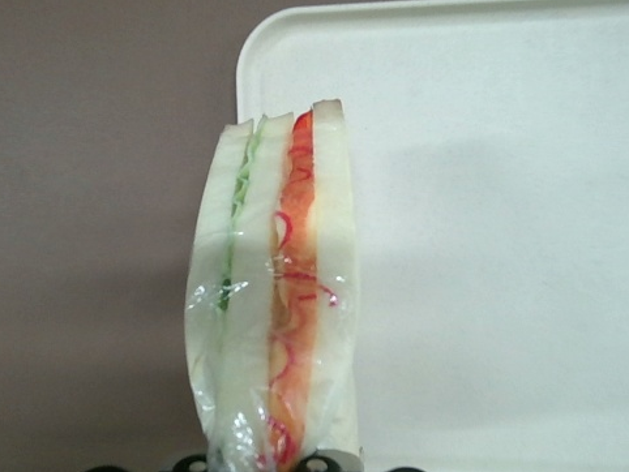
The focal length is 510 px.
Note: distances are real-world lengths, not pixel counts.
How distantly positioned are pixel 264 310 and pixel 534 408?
0.690ft

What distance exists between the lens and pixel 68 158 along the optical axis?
0.300 meters

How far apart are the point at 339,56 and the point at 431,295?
13.7 cm

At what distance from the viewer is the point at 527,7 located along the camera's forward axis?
10.23 inches

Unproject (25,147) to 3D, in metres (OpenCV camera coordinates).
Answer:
(-0.173, -0.052, 0.302)

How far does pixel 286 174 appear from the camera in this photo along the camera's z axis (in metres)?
0.168

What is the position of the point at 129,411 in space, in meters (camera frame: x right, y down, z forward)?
(-0.116, 0.110, 0.309)

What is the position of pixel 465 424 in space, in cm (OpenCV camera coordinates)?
(8.5, 10.7, 28.0)

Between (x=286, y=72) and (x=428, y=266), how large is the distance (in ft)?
0.427

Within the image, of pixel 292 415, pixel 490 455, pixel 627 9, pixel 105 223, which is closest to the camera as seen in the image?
pixel 292 415

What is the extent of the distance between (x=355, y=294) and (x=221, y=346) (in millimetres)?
40

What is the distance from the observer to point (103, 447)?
1.028 feet

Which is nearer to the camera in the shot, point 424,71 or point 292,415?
point 292,415

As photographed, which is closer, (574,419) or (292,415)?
(292,415)

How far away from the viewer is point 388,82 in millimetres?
271

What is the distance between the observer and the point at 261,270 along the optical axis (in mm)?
141

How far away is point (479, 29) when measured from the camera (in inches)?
10.38

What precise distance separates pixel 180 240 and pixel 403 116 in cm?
14.3

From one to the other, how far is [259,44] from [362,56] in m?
0.055

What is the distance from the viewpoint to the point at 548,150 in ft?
0.866

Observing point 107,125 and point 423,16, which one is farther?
point 107,125

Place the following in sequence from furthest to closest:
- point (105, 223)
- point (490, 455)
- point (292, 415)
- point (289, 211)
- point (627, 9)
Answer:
1. point (105, 223)
2. point (490, 455)
3. point (627, 9)
4. point (289, 211)
5. point (292, 415)

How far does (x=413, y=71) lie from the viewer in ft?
0.883
